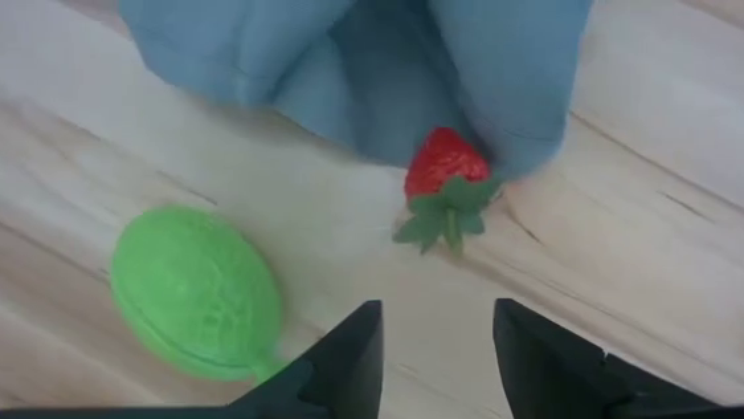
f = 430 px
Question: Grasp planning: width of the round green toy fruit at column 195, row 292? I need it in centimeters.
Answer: 5.6 centimeters.

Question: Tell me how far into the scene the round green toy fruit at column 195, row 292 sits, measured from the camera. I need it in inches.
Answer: 5.4 inches.

